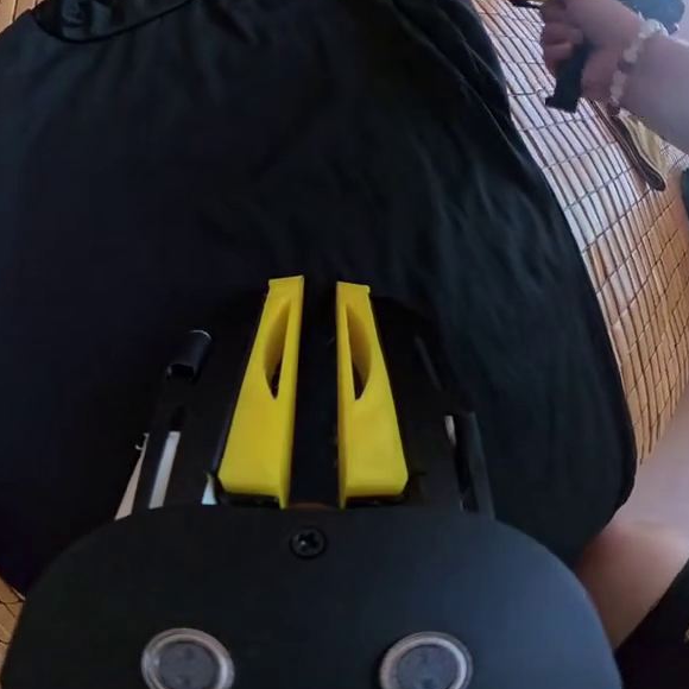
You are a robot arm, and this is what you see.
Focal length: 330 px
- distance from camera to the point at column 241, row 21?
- 15.3 centimetres
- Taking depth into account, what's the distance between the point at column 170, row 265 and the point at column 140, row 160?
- 6.5 centimetres
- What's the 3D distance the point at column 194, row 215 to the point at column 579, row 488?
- 35.8 centimetres
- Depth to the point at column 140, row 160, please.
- 14.3 centimetres
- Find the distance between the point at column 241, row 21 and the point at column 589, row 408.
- 40.7 centimetres
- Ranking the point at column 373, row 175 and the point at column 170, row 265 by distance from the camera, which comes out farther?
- the point at column 373, row 175
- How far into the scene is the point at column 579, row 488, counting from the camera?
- 24.3 centimetres
